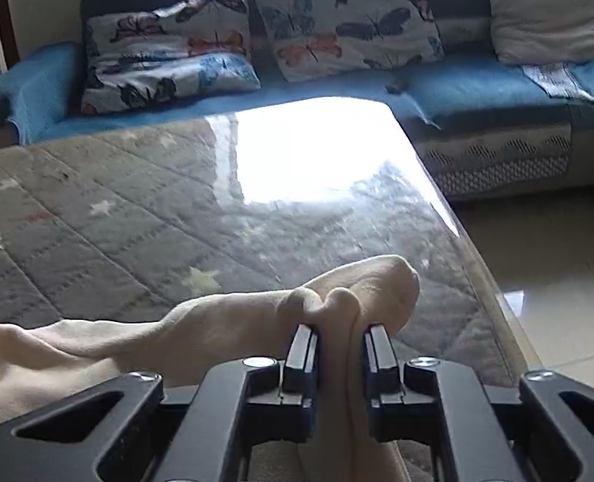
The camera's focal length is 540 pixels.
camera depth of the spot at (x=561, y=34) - 169.9 centimeters
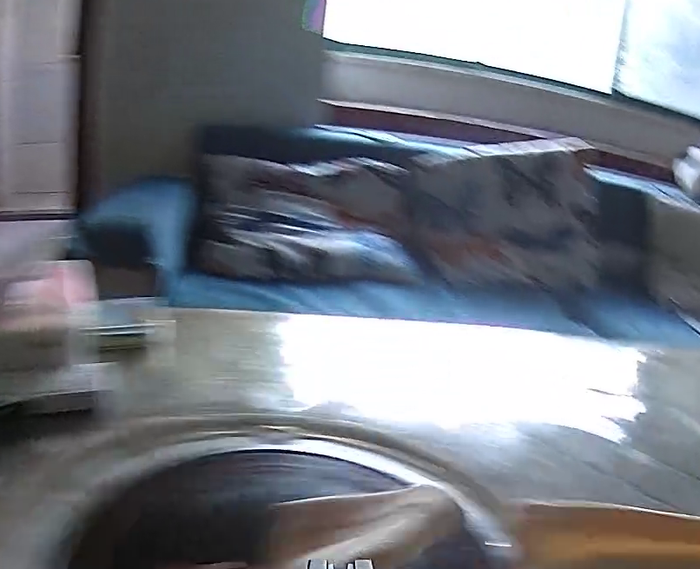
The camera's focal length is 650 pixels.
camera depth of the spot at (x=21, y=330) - 40.3 centimeters
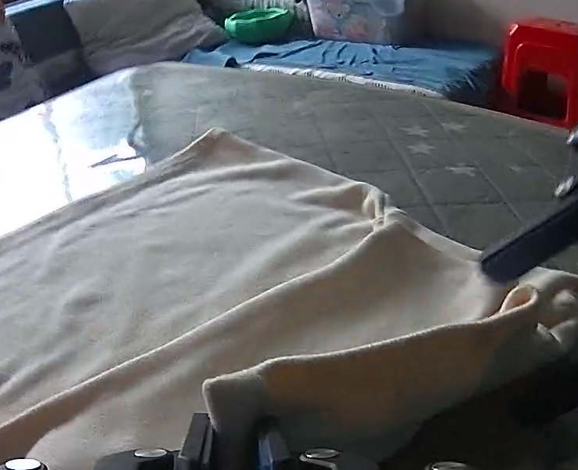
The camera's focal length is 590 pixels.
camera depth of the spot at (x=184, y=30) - 225.7 centimeters
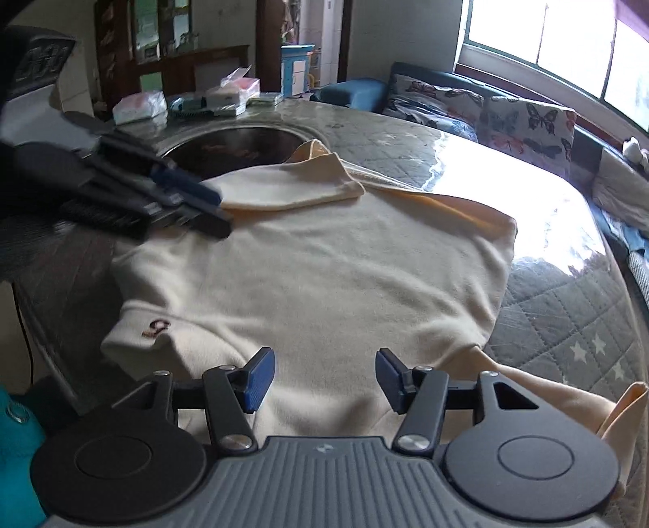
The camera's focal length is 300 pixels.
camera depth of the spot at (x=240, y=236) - 25.2 centimeters
